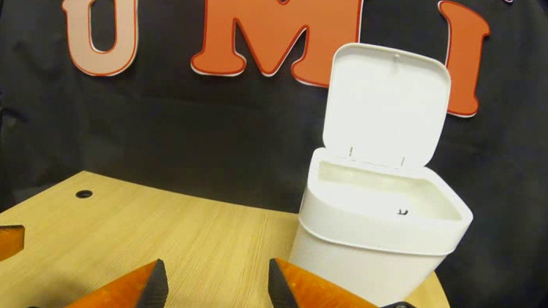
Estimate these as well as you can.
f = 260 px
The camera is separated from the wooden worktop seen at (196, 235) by 47.8 centimetres.
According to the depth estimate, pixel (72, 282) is 26.0 centimetres from the camera.
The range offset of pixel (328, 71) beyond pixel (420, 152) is 6.6 centimetres.
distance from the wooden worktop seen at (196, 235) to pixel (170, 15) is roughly 52.7 centimetres
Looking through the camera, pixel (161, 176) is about 60.5 centimetres away.
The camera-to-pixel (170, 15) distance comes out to 40.9 centimetres.
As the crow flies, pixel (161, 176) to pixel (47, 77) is 48.4 centimetres.
